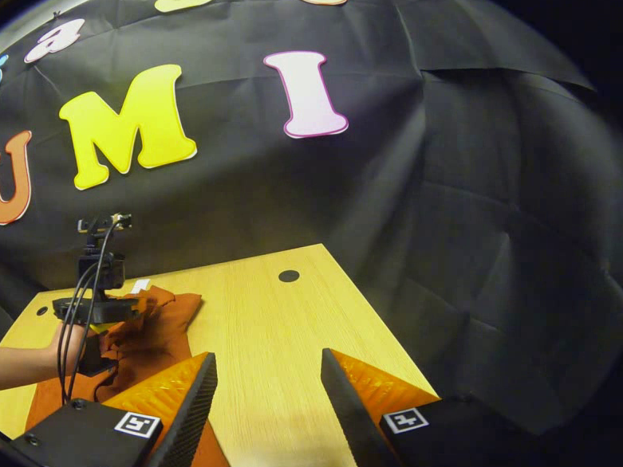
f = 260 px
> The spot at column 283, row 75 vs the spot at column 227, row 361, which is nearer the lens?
Weighing the spot at column 283, row 75 against the spot at column 227, row 361 for camera distance, the nearer is the spot at column 227, row 361.
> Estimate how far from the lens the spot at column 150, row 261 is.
The distance between the lens and the spot at column 150, row 261 is 65 cm.
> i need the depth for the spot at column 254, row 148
The distance between the lens and the spot at column 254, row 148 is 59 cm.
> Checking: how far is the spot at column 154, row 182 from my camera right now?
The range from the camera to the spot at column 154, row 182 is 53 cm.
